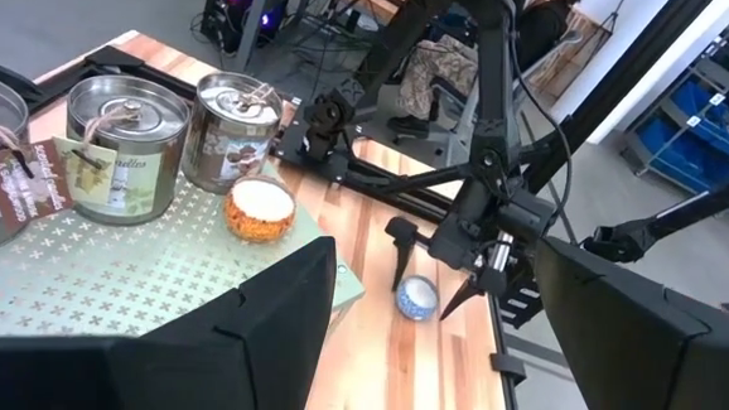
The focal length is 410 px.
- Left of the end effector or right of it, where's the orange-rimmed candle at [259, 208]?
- left
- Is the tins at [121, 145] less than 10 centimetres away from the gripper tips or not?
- no
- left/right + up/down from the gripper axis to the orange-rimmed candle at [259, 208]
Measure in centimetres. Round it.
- left 14 centimetres and down 9 centimetres
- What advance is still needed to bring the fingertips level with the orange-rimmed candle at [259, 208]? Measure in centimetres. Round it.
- 24 centimetres
